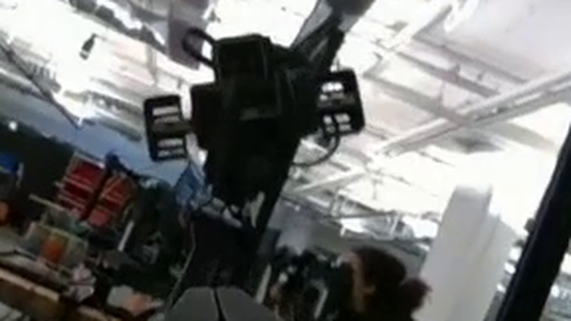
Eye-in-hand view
The camera's distance to the spot at (427, 54) comes out to 4.87m.
Of the spot at (173, 111) and the spot at (78, 185), the camera is closer to the spot at (173, 111).
Of the spot at (544, 280) and the spot at (371, 2), nearest the camera position is the spot at (544, 280).
Seen from the camera, the spot at (502, 230) lies at a depth of 5.52m.
The depth of the spot at (464, 14) is 4.13m.
